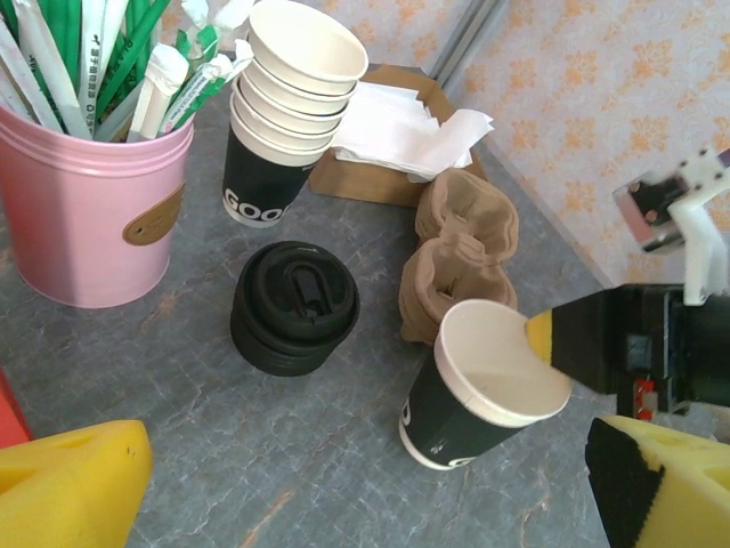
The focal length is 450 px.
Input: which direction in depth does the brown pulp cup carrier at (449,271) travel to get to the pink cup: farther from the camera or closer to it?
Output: Closer
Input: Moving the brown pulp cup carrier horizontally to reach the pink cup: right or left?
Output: Left
